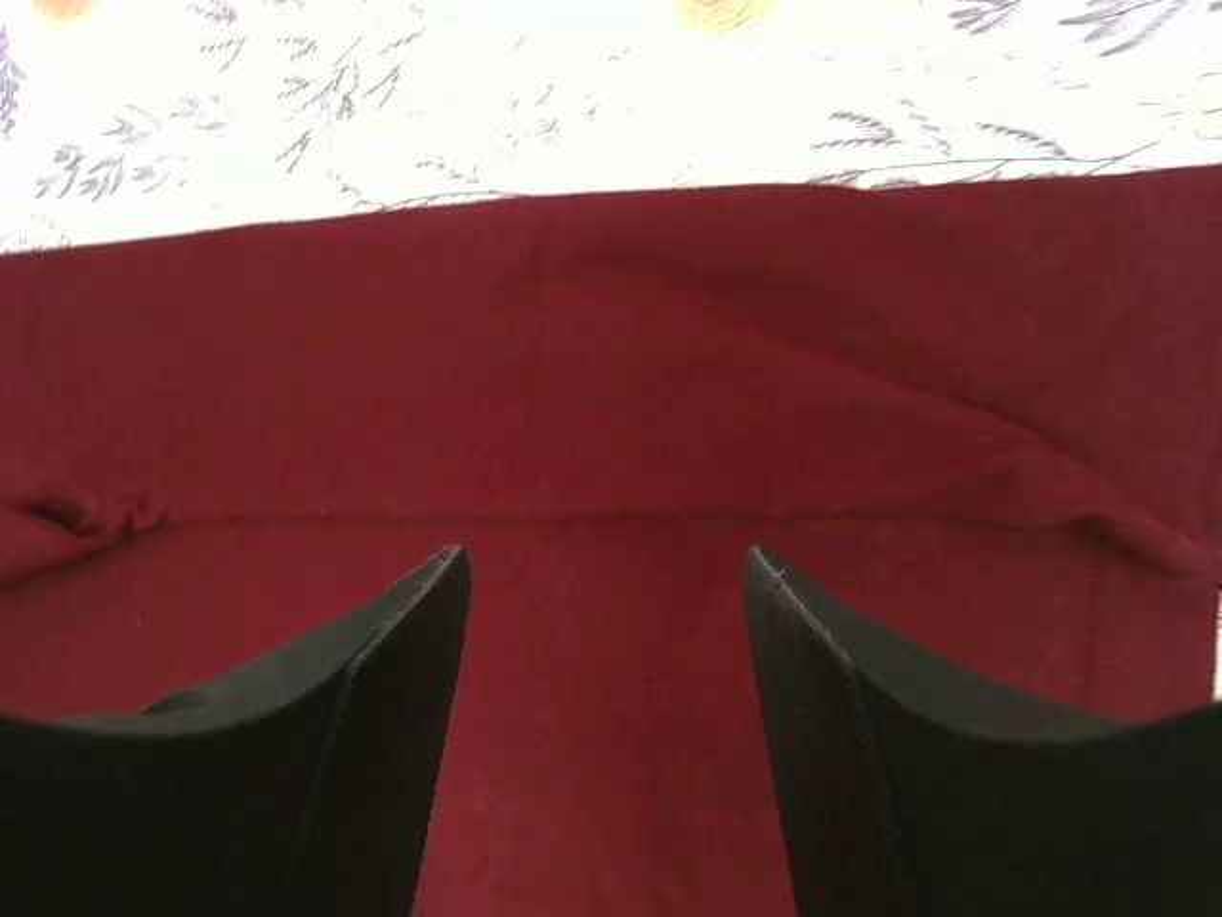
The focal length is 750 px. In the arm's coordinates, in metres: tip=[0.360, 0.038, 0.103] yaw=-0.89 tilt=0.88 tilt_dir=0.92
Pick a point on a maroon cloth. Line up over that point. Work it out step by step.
Maroon cloth: pixel (944, 392)
Where the gripper would land: (687, 522)
Gap right in the picture ≈ 0.073 m
Gap up in the picture ≈ 0.040 m
Picture right, in the arm's axes = (cos(yaw), sin(yaw)) = (cos(-0.89), sin(-0.89)) = (0.629, -0.777)
Picture up, in the arm's axes = (-sin(yaw), cos(yaw)) = (0.777, 0.629)
Move = gap right · picture right + gap up · picture up = 0.073 · (0.629, -0.777) + 0.040 · (0.777, 0.629) = (0.077, -0.032) m
Goal = tip + move = (0.360, 0.038) + (0.077, -0.032) = (0.437, 0.006) m
Distance to move = √(0.077² + (-0.032)²) = 0.083 m
Lined up to begin with (within 0.02 m)? 0.083 ≥ 0.02, so no
